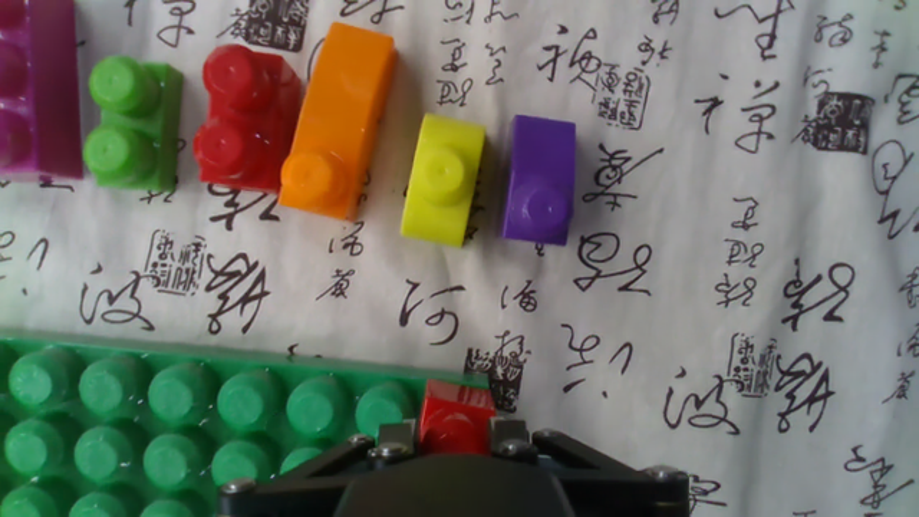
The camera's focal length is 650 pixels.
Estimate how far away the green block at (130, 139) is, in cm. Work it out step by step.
Physical span ≈ 5.9 cm
Edge pixels: (127, 188), (137, 62)
Apparent span = √((137 − 127)² + (188 − 62)²) = 126 px
Distance = focal length × physical span ÷ apparent span = 650 × 5.9 ÷ 126 = 30.4 cm
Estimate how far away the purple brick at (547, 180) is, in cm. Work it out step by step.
Physical span ≈ 3.0 cm
Edge pixels: (510, 177), (573, 183)
Apparent span = √((573 − 510)² + (183 − 177)²) = 63 px
Distance = focal length × physical span ÷ apparent span = 650 × 3.0 ÷ 63 = 31.0 cm
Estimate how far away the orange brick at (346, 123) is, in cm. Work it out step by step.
Physical span ≈ 3.6 cm
Edge pixels: (301, 111), (376, 131)
Apparent span = √((376 − 301)² + (131 − 111)²) = 78 px
Distance = focal length × physical span ÷ apparent span = 650 × 3.6 ÷ 78 = 30.0 cm
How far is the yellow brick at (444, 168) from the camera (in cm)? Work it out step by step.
Physical span ≈ 5.9 cm
Edge pixels: (430, 240), (455, 119)
Apparent span = √((455 − 430)² + (240 − 119)²) = 124 px
Distance = focal length × physical span ÷ apparent span = 650 × 5.9 ÷ 124 = 30.9 cm
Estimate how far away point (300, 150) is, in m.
0.288
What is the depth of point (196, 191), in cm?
33.5
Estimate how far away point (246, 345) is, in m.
0.333
